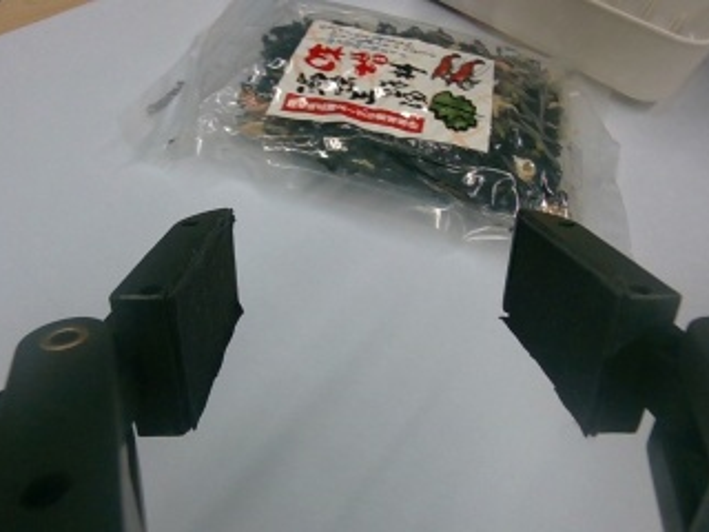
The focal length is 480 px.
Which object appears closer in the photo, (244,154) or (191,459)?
(191,459)

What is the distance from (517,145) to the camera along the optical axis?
10.18 inches

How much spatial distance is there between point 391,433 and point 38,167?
22.1 centimetres

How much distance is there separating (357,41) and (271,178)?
0.383 feet

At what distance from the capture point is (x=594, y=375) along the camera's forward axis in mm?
81

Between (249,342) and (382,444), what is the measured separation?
2.73 inches

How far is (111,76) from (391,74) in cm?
17.2

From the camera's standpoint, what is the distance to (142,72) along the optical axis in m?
0.298

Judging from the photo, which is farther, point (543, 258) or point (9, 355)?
point (9, 355)

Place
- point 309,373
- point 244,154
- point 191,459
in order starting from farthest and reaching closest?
1. point 244,154
2. point 309,373
3. point 191,459

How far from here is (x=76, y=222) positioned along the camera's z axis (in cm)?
22.9

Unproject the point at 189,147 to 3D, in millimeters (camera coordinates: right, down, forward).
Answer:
(-89, -64, 258)

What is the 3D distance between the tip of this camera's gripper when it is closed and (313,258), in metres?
0.129

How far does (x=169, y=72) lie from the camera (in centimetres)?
29.6

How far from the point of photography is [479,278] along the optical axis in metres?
0.240

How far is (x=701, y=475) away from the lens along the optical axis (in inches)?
2.53

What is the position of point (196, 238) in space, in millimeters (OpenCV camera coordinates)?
(-30, -5, 90)

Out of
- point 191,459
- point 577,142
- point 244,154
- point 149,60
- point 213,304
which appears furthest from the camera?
point 149,60

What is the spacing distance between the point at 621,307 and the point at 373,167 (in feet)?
0.598

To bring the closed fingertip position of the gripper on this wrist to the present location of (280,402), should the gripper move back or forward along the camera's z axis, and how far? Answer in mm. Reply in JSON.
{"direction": "forward", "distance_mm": 85}

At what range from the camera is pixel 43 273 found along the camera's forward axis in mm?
211

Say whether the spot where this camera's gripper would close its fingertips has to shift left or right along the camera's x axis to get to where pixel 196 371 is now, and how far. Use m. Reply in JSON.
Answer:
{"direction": "left", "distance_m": 0.029}

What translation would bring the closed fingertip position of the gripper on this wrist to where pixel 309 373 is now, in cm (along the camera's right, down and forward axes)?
(-2.1, 5.0, 9.3)

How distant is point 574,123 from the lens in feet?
0.968

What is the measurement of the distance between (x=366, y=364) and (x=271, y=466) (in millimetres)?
56

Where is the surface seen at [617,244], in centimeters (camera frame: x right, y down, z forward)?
(14.3, -1.1, 26.4)

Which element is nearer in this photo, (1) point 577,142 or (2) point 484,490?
(2) point 484,490
